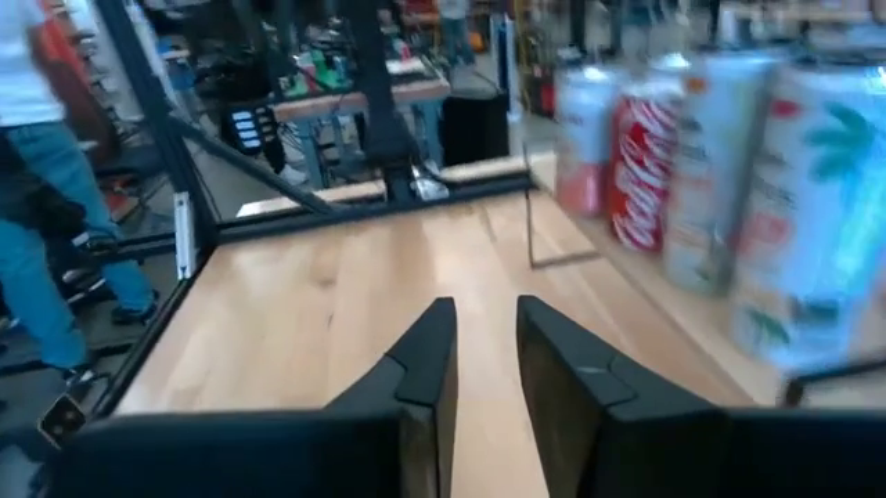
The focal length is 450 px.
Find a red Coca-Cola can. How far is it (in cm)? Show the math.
Position in the image: (647, 109)
Edge pixels: (630, 248), (651, 76)
Size in the image = √((651 - 630)² + (248 - 76)²) = 173 px
Physical size ≈ 12.8 cm
Distance from the camera = focal length · physical size / size in the image = 450 · 12.8 / 173 = 33.3 cm
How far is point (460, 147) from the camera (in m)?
2.95
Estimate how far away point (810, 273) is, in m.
0.21
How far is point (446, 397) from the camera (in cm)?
7.5
